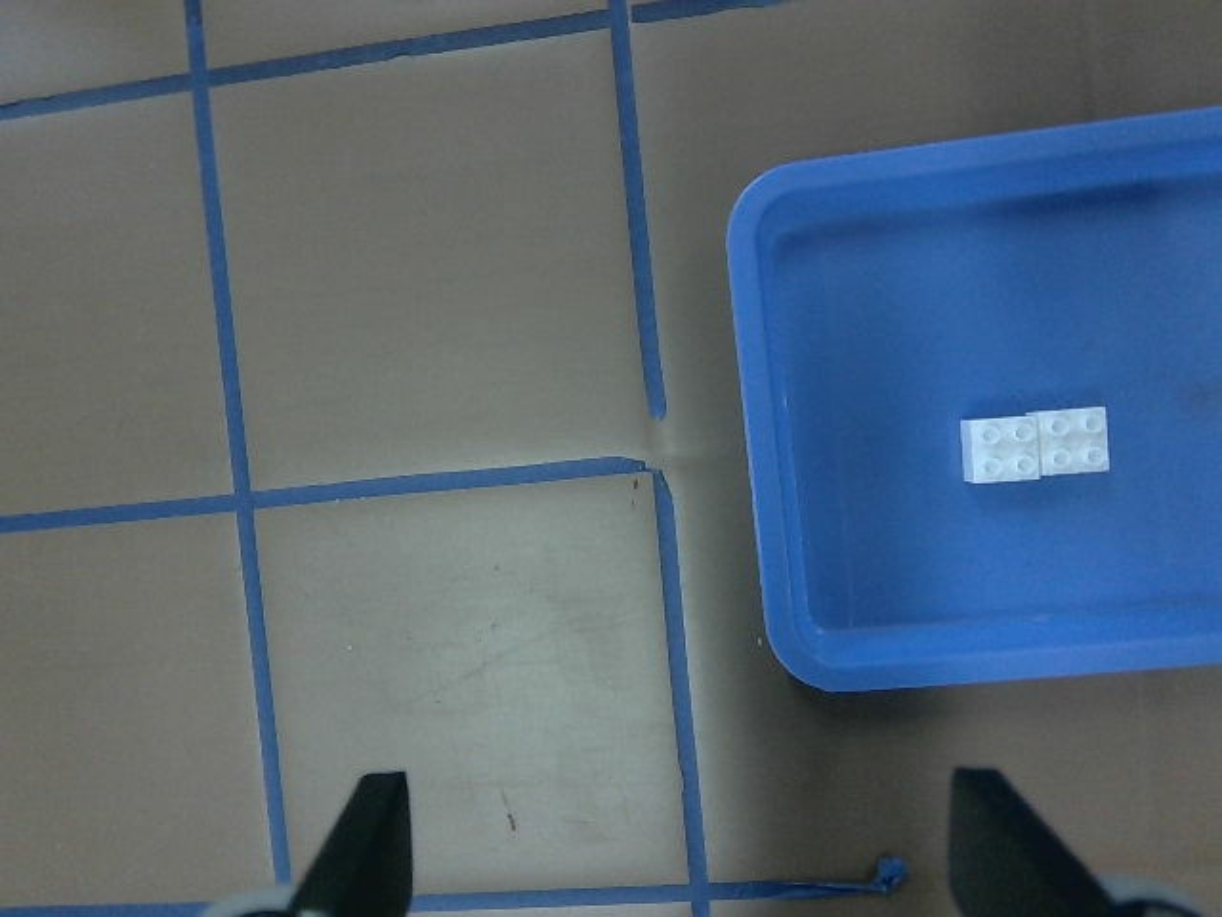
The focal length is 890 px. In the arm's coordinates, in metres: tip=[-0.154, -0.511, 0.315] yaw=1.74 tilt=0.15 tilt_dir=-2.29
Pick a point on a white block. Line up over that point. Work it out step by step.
White block: at (999, 444)
Where the gripper would land: (701, 570)
Error right in the picture ≈ 0.148 m
Error up in the picture ≈ 0.064 m
Picture right, in the arm's axes = (cos(yaw), sin(yaw)) = (cos(1.74), sin(1.74)) = (-0.168, 0.986)
Picture up, in the arm's axes = (-sin(yaw), cos(yaw)) = (-0.986, -0.168)
Move = error right × picture right + error up × picture up = 0.148 × (-0.168, 0.986) + 0.064 × (-0.986, -0.168) = (-0.088, 0.135) m
New position = tip + move = (-0.154, -0.511) + (-0.088, 0.135) = (-0.242, -0.376) m
Distance to move = √((-0.088)² + 0.135²) = 0.161 m
Already lined up (within 0.02 m)? 0.161 ≥ 0.02, so no
